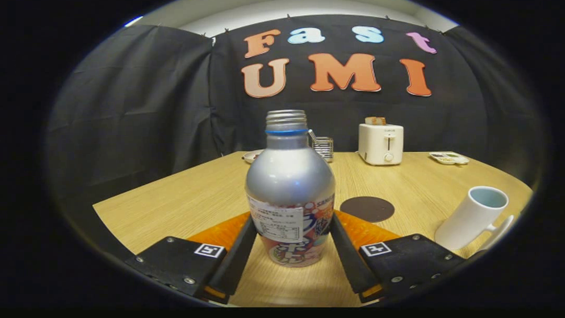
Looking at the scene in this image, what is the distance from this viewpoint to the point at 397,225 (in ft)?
0.581

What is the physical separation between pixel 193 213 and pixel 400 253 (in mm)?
298

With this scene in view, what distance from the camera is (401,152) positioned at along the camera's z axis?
1.332 feet

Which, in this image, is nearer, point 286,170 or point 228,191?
point 286,170

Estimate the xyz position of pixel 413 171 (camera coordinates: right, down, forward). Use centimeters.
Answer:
(34.4, 4.0, 35.4)

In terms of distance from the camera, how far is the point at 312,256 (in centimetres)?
12.6

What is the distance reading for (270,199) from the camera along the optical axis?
100 mm

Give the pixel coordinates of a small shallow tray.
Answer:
(449, 157)

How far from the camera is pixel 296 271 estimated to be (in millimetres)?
132

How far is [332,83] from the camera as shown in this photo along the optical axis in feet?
2.100

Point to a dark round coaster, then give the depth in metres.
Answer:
[367, 208], 0.237 metres

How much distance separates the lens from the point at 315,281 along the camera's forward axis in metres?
0.115

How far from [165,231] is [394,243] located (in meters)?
0.282

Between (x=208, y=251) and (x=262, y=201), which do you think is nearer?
(x=208, y=251)

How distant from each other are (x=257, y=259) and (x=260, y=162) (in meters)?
0.131

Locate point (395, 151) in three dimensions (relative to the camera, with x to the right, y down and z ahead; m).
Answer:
(0.317, -0.022, 0.408)

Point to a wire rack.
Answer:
(323, 147)

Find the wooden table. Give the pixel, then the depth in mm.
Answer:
(200, 195), 337 mm

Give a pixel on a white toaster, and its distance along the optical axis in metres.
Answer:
(380,143), 0.419 metres

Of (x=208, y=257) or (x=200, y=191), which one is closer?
(x=208, y=257)

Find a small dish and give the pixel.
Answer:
(252, 156)

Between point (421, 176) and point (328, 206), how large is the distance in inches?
14.50

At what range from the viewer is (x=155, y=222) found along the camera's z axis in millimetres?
216
